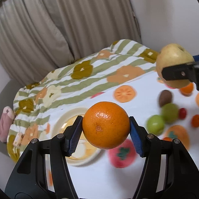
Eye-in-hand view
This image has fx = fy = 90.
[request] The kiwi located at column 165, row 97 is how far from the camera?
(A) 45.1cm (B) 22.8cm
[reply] B
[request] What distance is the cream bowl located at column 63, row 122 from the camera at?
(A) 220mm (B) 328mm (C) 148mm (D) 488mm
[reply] B
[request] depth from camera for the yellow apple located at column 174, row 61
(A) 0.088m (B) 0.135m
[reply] A
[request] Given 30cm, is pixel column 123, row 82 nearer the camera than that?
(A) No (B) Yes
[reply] A
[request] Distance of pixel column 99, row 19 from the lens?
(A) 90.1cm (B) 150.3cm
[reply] A
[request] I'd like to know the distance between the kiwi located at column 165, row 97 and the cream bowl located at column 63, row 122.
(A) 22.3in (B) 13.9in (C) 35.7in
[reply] B
